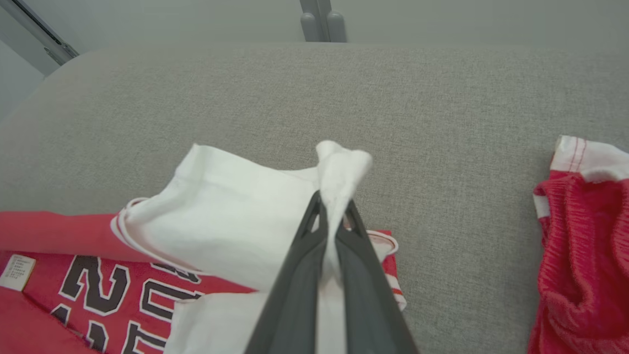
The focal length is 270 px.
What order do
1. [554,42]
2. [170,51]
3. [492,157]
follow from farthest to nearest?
[554,42], [170,51], [492,157]

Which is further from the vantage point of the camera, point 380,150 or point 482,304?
point 380,150

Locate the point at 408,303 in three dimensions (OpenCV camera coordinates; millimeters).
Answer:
(61, 82, 175)

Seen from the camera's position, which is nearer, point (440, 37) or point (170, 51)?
point (170, 51)

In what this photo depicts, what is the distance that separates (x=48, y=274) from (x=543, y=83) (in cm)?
50.8

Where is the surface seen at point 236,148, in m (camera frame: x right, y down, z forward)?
(-0.079, -0.029, 0.274)

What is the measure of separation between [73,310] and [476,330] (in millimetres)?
313

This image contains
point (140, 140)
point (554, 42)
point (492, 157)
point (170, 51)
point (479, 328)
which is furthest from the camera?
point (554, 42)

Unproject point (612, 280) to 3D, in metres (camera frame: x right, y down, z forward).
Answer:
(0.148, 0.052, 0.125)

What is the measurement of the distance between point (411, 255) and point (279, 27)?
0.700 metres

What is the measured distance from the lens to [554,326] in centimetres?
13.3

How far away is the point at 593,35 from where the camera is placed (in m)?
0.484

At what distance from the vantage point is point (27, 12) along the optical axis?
89.8 cm

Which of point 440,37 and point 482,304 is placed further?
point 440,37

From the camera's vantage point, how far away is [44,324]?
0.722ft

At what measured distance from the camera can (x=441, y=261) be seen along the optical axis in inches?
7.17

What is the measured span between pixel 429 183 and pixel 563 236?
0.088 m

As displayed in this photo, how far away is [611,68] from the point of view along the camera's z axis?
0.244m

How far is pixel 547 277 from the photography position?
0.137 m

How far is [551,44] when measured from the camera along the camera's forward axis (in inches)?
20.51

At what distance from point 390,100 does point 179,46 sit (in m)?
0.380

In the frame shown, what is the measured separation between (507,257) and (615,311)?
6.2 centimetres

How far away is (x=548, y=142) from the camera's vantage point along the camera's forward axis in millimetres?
210
